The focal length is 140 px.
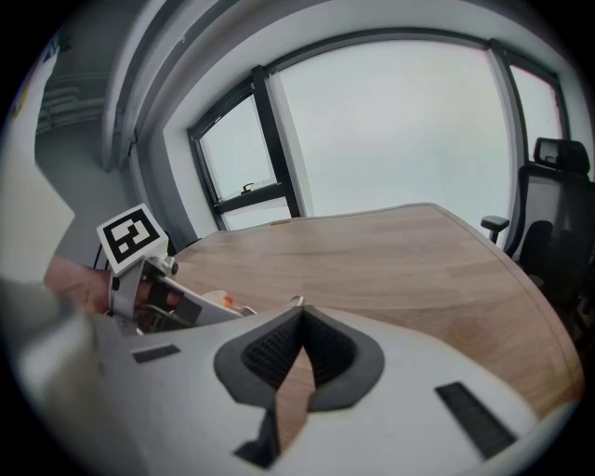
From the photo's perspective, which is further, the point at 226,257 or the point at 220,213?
the point at 220,213

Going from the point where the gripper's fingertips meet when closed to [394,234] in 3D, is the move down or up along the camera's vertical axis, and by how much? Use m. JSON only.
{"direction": "up", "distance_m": 0.054}

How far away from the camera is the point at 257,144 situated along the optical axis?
944 mm

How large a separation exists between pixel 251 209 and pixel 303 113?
0.855 m

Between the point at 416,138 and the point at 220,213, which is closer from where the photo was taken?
the point at 416,138

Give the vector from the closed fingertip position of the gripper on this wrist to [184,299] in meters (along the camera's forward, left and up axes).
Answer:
(-0.003, 0.103, -0.009)

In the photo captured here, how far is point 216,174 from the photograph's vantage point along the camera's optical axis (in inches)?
47.66

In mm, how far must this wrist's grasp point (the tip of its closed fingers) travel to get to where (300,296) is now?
128

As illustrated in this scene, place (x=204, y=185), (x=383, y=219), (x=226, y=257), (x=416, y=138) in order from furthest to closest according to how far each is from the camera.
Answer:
(x=204, y=185) → (x=416, y=138) → (x=226, y=257) → (x=383, y=219)

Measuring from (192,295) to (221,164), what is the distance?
140.5 cm

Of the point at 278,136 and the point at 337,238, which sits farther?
the point at 278,136

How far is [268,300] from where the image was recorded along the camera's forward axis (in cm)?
23.1

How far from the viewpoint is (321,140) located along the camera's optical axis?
2.604 feet

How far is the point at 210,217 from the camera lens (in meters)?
1.281

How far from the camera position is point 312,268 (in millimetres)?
289

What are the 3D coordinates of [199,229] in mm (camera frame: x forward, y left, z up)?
(1171, 968, 57)

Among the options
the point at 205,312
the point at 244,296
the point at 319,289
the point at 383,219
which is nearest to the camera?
the point at 205,312

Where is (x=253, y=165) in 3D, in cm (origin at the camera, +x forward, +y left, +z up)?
(104.2, 38.5, 56.4)

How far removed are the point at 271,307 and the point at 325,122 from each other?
99.1 cm

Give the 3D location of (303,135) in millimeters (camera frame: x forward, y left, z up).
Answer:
(813, -19, 661)

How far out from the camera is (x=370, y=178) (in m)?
0.789

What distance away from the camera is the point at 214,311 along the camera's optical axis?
0.121 meters

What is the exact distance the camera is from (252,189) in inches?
45.07

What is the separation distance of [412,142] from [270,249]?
37.65 inches

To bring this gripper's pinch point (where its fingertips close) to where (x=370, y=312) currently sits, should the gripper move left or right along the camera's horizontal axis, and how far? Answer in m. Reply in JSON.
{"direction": "right", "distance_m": 0.100}

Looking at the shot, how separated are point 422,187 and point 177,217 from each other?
6.898 ft

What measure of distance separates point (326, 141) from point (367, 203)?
1.564ft
